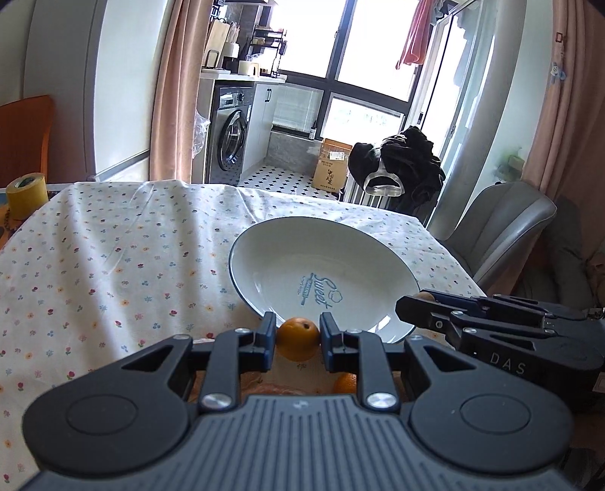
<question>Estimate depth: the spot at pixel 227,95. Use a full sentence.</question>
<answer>The spot at pixel 227,95 appears at a camera distance of 148.7 centimetres.</answer>
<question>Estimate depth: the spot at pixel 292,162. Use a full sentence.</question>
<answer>The spot at pixel 292,162 appears at a camera distance of 280.1 centimetres.</answer>
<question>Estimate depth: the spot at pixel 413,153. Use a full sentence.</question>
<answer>The spot at pixel 413,153 appears at a camera distance of 110.6 centimetres.</answer>
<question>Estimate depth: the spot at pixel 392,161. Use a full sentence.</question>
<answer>The spot at pixel 392,161 appears at a camera distance of 114.4 centimetres.</answer>
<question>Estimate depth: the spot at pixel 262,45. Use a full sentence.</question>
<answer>The spot at pixel 262,45 appears at a camera distance of 216.0 centimetres.</answer>
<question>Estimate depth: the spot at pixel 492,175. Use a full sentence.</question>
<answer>The spot at pixel 492,175 appears at a camera distance of 107.7 centimetres.</answer>
